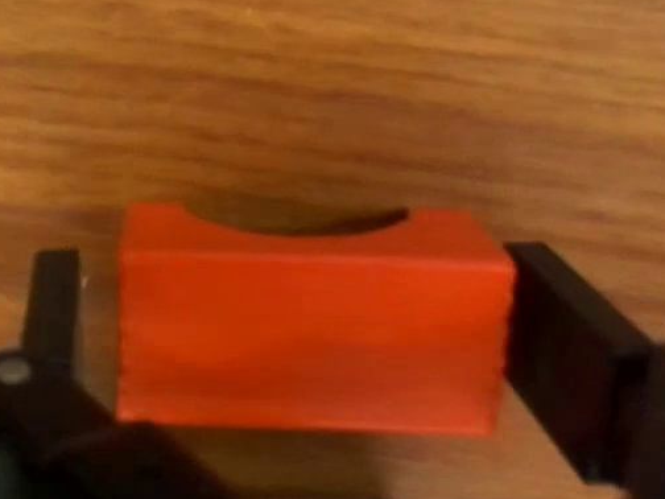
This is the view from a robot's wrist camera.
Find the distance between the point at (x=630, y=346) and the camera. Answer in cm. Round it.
14 centimeters
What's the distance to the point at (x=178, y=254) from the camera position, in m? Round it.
0.15 meters
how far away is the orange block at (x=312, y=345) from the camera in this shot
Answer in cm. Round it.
15 centimeters
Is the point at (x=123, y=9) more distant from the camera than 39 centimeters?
no
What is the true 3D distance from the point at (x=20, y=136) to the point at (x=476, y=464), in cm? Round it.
11 centimeters
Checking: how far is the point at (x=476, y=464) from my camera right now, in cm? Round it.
20 centimeters
